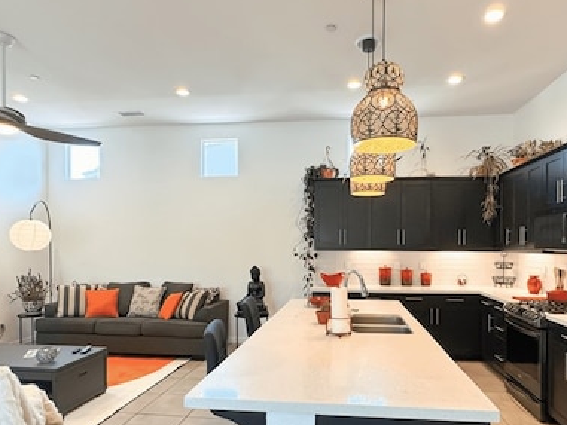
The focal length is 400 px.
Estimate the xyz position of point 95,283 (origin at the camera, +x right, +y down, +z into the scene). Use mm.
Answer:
(-2886, 1135, 6421)

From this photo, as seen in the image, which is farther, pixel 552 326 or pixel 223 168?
pixel 223 168

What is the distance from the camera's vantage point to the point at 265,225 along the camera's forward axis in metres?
6.04

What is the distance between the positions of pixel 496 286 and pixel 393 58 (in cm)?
331

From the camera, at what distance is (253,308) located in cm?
316

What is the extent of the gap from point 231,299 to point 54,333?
2344mm

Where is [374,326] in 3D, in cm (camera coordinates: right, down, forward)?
(67, 83, 282)

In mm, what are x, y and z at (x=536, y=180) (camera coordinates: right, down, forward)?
(2626, -318, 4057)

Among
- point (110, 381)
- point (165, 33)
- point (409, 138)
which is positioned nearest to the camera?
point (409, 138)

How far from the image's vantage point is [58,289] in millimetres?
5818

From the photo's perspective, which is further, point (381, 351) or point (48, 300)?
point (48, 300)

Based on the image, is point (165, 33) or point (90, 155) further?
point (90, 155)

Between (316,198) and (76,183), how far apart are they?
3.81m

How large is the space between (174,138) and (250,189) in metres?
1.42

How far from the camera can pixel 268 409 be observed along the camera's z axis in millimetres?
1368

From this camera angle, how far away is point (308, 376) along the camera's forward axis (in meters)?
1.62

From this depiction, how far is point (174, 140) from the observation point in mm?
6416

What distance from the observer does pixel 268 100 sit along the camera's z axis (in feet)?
16.7

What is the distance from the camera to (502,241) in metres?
4.96

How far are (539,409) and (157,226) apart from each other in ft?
17.7

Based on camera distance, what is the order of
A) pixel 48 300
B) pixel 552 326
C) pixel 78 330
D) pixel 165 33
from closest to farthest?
pixel 552 326
pixel 165 33
pixel 78 330
pixel 48 300

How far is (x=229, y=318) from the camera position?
5867 millimetres

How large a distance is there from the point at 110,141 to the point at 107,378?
146 inches
